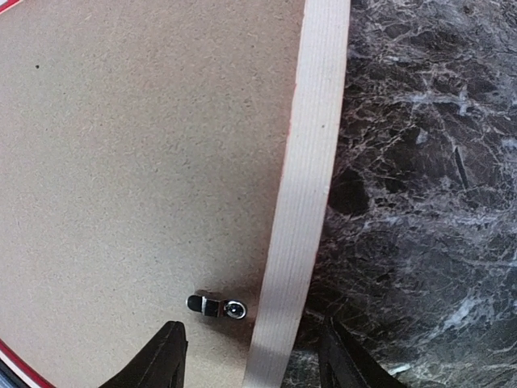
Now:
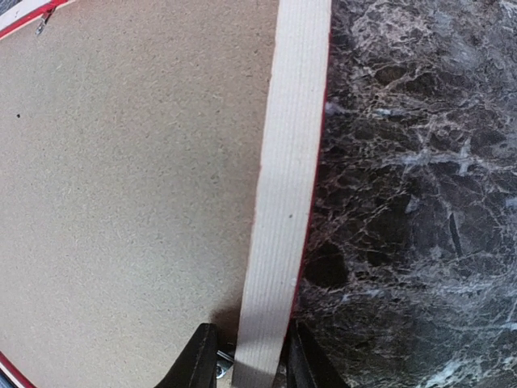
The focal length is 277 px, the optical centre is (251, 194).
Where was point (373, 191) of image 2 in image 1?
[387, 124]
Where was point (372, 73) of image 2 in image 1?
[382, 28]
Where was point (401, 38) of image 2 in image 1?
[405, 3]
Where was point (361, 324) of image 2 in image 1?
[382, 254]
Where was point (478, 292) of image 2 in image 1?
[486, 225]
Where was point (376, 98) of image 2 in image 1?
[386, 47]
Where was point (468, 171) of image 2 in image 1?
[467, 112]
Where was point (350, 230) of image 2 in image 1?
[368, 158]
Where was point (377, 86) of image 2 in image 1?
[387, 38]
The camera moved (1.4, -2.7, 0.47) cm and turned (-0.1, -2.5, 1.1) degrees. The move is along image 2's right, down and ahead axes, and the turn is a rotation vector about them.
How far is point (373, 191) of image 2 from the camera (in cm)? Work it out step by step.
Match in image 1: (387, 124)
Lens distortion: too large to triangulate
Depth by eye ≈ 8.7 cm
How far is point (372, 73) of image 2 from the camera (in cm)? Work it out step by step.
Match in image 1: (382, 28)
Lens distortion: too large to triangulate
Depth by eye ≈ 8.3 cm
